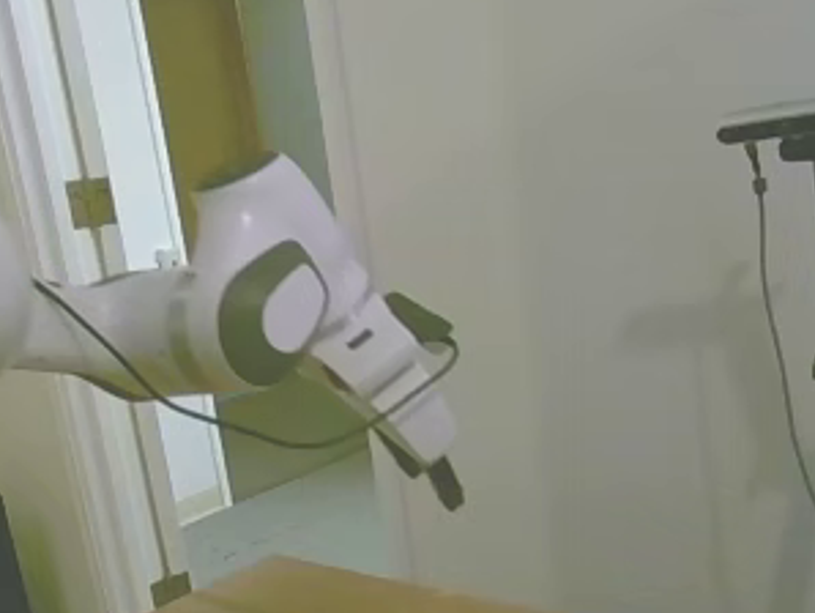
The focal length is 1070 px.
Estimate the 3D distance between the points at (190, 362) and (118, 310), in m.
0.080
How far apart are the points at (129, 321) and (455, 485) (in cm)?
31.9
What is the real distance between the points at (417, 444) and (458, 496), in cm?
13.7
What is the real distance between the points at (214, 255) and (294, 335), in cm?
7.7
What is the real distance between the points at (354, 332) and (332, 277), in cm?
4.7
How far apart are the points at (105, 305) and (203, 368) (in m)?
0.099
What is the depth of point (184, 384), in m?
0.761
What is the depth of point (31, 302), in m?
0.585
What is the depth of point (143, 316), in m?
0.760
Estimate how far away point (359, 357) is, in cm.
81.2
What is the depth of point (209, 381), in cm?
74.6
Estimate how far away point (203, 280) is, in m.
0.736
